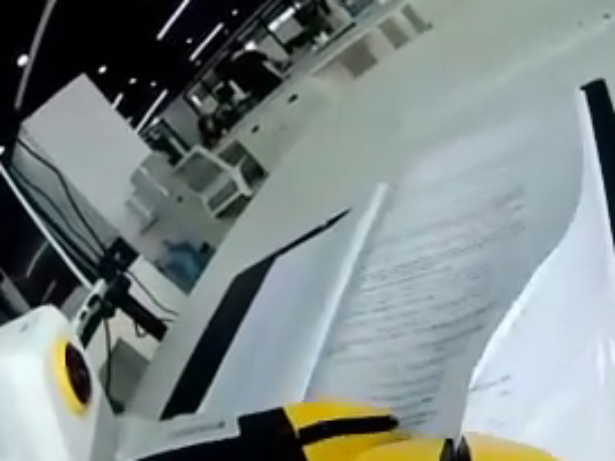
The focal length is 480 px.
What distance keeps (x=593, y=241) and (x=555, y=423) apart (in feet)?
0.292

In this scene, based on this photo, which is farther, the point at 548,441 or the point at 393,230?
the point at 393,230

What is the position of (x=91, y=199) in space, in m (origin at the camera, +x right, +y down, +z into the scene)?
(-2.084, -0.287, 4.189)

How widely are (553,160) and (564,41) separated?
0.751 ft

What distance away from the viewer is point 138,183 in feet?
13.067

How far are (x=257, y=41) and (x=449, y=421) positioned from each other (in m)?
5.827

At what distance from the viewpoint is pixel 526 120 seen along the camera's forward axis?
31.7 cm

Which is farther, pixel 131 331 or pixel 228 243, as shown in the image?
pixel 131 331

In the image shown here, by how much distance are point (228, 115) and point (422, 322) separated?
16.778ft

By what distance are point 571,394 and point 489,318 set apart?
63mm

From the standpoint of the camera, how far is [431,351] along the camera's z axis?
0.704 ft

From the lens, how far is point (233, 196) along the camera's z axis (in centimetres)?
339.8

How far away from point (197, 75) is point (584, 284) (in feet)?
19.382

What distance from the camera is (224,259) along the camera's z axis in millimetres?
767

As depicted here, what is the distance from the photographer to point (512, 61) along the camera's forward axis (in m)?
0.455

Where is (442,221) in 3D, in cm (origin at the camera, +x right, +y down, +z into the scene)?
(8.6, -0.6, 29.6)

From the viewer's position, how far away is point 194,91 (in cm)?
554.2

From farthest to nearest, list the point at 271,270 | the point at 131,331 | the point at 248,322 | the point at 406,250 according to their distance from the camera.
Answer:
the point at 131,331
the point at 271,270
the point at 248,322
the point at 406,250

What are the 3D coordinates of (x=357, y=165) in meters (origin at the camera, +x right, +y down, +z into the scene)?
(0.060, -0.081, 0.584)

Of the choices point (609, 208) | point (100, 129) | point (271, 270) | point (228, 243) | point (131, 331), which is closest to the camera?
point (609, 208)

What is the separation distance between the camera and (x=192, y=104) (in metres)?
5.539

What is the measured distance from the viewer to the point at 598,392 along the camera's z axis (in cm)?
13.3

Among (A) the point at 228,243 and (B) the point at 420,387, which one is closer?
(B) the point at 420,387
